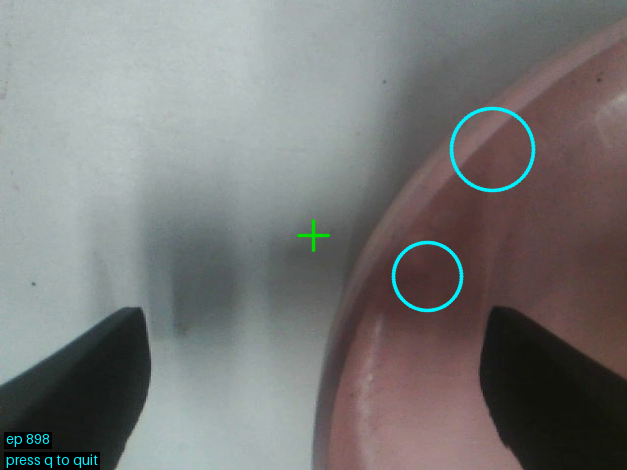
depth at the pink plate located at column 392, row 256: 12 cm
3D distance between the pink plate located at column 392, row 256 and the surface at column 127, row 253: 7 cm
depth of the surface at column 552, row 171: 12 cm
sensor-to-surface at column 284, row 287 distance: 13 cm
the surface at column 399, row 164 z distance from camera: 12 cm
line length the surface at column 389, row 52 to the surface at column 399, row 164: 3 cm
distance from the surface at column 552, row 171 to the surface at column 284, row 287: 7 cm
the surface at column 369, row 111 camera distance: 12 cm
